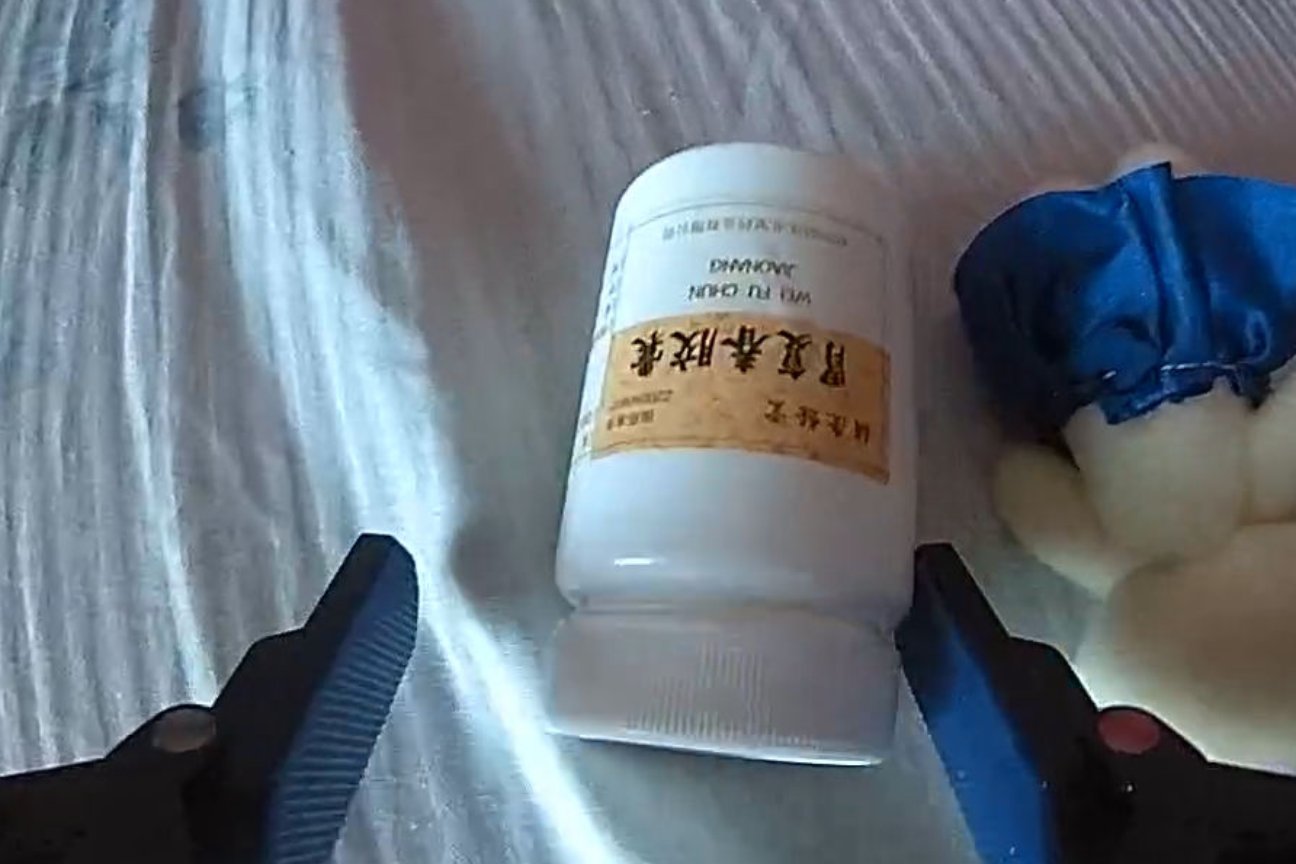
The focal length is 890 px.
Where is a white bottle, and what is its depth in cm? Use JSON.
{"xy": [740, 459], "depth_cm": 10.2}
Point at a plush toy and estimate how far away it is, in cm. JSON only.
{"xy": [1187, 475], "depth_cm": 10.5}
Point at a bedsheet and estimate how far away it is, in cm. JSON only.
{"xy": [67, 357], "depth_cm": 14.6}
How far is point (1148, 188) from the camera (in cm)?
12.2
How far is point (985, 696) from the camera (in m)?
0.083
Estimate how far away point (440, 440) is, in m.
0.143
